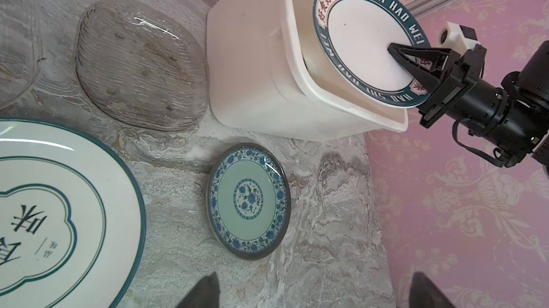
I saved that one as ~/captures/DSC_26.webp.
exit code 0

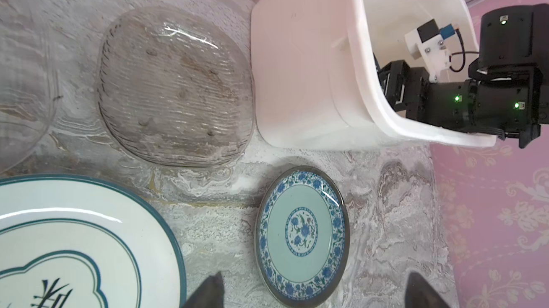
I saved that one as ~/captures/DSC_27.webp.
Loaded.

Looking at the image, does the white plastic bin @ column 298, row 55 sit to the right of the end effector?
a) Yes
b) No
b) No
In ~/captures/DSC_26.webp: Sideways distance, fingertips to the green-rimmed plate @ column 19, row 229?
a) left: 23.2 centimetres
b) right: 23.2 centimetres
a) left: 23.2 centimetres
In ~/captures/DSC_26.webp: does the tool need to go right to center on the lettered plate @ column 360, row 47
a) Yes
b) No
a) Yes
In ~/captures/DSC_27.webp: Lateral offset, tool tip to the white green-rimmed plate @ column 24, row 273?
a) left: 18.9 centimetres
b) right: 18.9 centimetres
a) left: 18.9 centimetres
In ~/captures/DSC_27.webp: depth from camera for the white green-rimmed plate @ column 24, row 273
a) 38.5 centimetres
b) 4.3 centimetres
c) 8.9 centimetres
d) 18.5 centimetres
d) 18.5 centimetres
